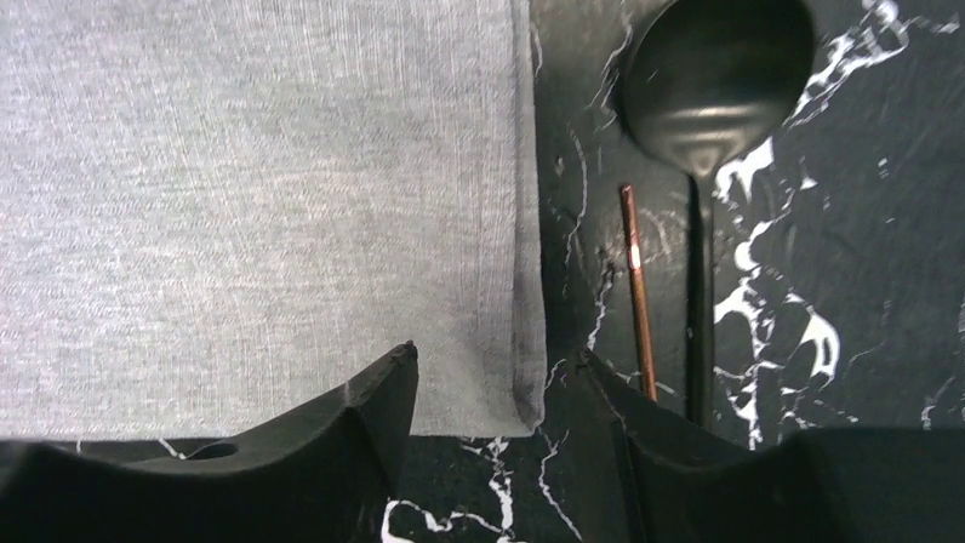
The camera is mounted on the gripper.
Seen from the wrist camera, should the robot steer its gripper left or right to retreat from the thin copper utensil seen at (644, 339)?
left
If the gripper moved sideways into the thin copper utensil seen at (644, 339), which side of the gripper, left or right, would lead into the contact, as the camera sees it?
right
One statement says the cloth seen at (269, 194) is right of the image centre; another says it is left. Which should be rejected, the first or the second?
the first
If you kept only the pixel columns with index above width / 2, would the part of the cloth seen at (269, 194) still be visible?
no
